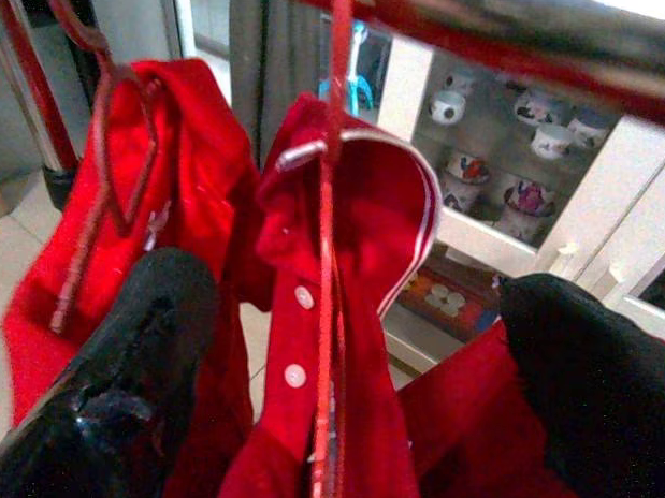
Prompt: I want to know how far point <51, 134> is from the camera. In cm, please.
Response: Roughly 26.8 cm from the viewpoint.

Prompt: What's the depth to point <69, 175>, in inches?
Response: The depth is 11.4 in.

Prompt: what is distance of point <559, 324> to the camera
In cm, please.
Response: Close to 8.3 cm.

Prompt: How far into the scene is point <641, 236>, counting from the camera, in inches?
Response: Looks like 20.1 in.

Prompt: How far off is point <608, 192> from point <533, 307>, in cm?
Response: Somewhere around 50.6 cm.

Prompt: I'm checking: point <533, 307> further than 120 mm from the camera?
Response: nope

